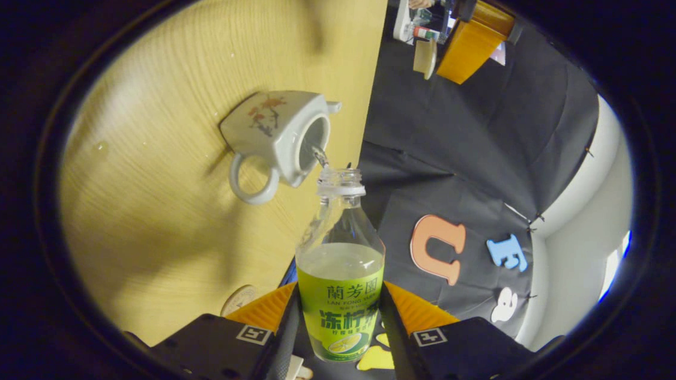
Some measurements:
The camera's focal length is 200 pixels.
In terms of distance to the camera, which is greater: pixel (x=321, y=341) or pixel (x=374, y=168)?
pixel (x=374, y=168)

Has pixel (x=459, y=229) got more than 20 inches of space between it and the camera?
yes

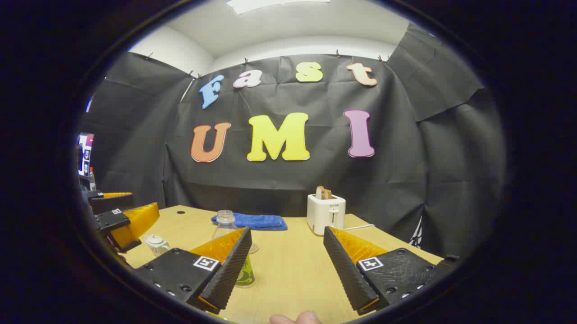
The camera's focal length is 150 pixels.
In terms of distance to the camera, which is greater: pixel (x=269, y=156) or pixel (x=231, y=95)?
pixel (x=231, y=95)

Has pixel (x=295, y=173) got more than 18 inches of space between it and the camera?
yes

